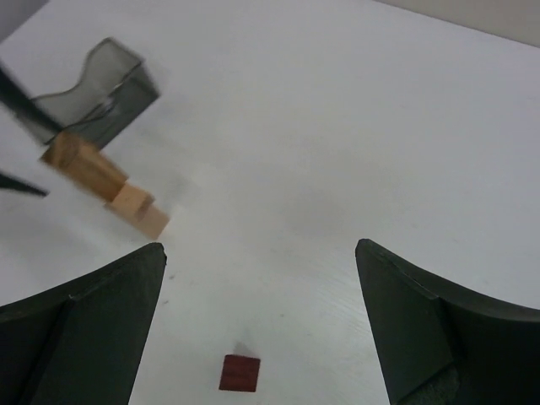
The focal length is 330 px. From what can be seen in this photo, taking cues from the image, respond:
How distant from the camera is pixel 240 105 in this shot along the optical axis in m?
0.448

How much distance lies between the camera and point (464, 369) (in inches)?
2.59

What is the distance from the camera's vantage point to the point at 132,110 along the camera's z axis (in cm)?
45.5

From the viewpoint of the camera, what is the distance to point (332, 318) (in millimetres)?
330

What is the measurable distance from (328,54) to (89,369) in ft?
1.545

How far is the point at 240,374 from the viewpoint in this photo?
12.09 inches

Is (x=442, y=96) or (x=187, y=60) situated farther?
(x=187, y=60)

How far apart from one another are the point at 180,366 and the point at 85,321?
0.280 metres

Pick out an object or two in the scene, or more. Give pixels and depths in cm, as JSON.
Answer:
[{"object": "wood block tower", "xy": [95, 175], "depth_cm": 26.7}]

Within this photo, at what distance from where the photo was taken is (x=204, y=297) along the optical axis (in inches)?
13.96

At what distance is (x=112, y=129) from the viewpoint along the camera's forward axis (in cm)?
44.6

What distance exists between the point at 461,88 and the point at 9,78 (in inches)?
18.25

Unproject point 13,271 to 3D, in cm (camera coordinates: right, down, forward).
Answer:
(-31.1, 8.0, 39.6)

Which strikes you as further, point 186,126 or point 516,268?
point 186,126

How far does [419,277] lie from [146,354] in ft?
1.068

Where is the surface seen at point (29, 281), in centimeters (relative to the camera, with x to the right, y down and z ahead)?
(-28.6, 9.0, 38.8)

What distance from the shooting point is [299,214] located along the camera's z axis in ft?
1.236

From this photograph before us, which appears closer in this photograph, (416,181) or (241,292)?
(241,292)
